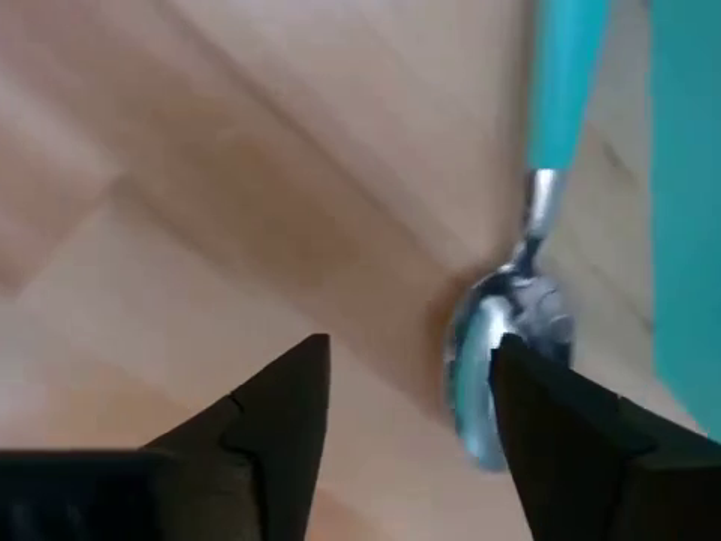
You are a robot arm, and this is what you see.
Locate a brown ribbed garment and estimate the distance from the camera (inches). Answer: I can't find the brown ribbed garment in this picture.
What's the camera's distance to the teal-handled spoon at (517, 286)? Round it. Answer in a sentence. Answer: Seen from the camera, the teal-handled spoon at (517, 286) lies at a depth of 5 in.
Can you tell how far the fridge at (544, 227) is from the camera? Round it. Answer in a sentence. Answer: There isn't a fridge in this view.
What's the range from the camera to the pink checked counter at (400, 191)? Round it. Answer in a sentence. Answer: No pink checked counter in view, so I can't say.
